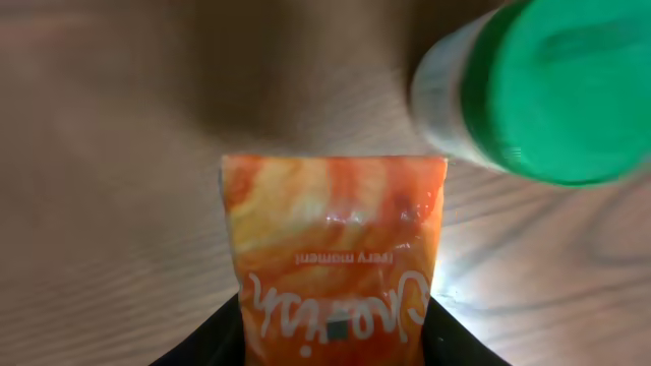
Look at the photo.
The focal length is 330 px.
Question: For the log: distance between the spot at column 424, row 126 and the spot at column 456, row 245, in cm? A rough figure will do. Just the number.
Answer: 8

Question: Determine whether the spot at column 416, row 264 or the spot at column 456, row 245 is closer to the camera.
Answer: spot at column 416, row 264

Question: The spot at column 458, row 200 closer than 14 cm to the lens? (yes/no)
Answer: No

Question: Need depth of the spot at column 160, row 93 from the camera. Report lengths in cm. A rough figure will do. Just the number.
Answer: 17

Question: The spot at column 424, row 126 and the spot at column 376, row 247: which of them is farther from the lens?
Answer: spot at column 424, row 126

Question: i need the depth for the spot at column 287, row 312
Report lengths in cm. A rough figure will do. Just the number.
Answer: 7

